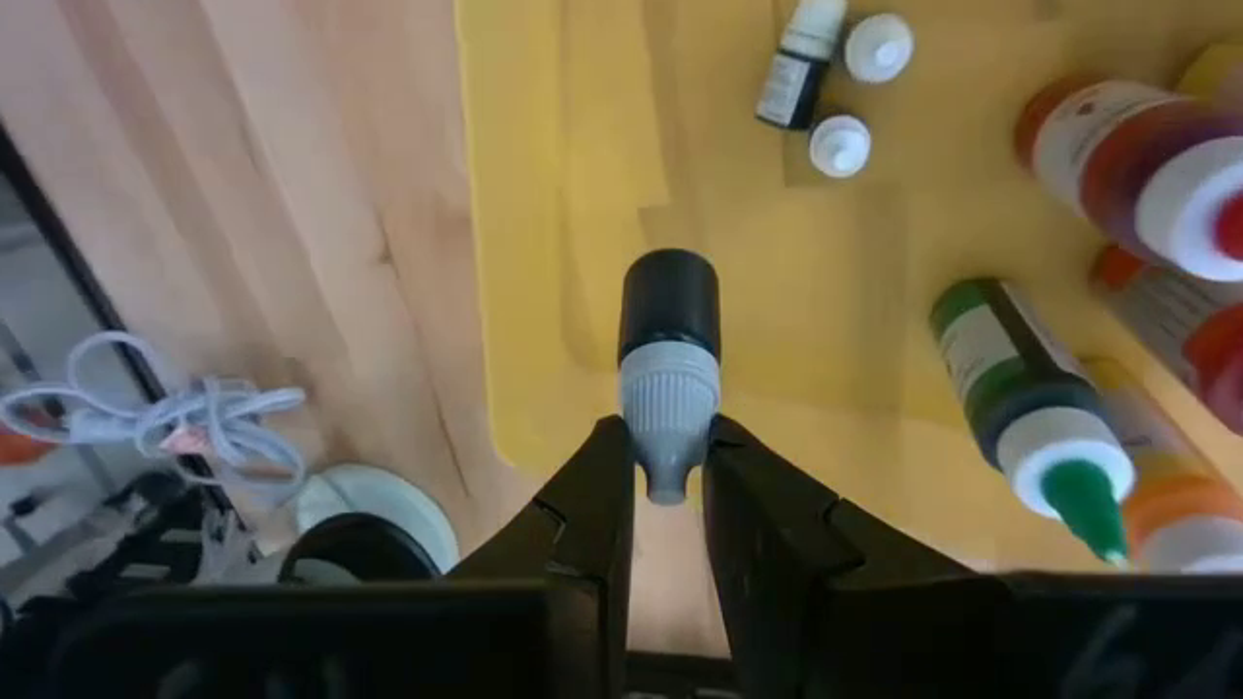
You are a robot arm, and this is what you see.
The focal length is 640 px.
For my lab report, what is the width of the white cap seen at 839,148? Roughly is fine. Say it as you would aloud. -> seventeen millimetres
